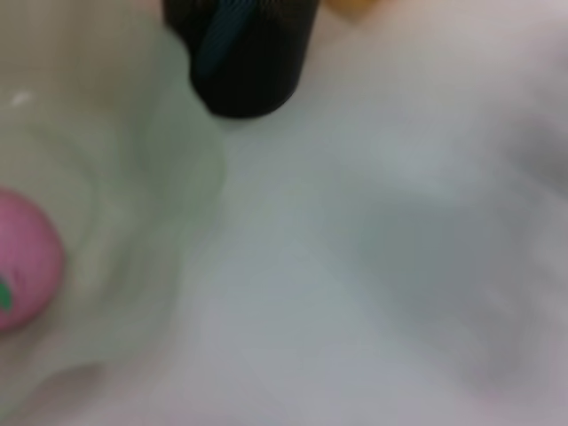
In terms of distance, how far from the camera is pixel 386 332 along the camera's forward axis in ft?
0.93

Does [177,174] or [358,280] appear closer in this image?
[177,174]

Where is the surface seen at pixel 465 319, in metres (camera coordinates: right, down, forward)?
(0.100, 0.056, 0.292)

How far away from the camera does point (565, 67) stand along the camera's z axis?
1.225 ft

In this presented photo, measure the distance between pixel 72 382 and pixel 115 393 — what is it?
0.02 meters

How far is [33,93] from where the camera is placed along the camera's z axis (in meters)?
0.30

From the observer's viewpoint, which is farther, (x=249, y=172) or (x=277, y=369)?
(x=249, y=172)

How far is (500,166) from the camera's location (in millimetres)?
334

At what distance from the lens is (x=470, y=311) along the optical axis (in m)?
0.29

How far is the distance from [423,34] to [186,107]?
197 mm

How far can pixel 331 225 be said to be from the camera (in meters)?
0.30

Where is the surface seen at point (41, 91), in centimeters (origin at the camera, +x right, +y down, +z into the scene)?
(-13.0, -6.8, 30.0)

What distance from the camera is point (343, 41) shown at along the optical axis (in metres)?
0.35

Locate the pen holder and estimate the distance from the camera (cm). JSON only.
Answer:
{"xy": [240, 53], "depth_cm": 26.5}

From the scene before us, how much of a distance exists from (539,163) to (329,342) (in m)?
0.18

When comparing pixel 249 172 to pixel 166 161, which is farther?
pixel 249 172

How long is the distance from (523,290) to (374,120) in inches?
5.13

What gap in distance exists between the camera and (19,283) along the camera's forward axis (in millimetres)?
229
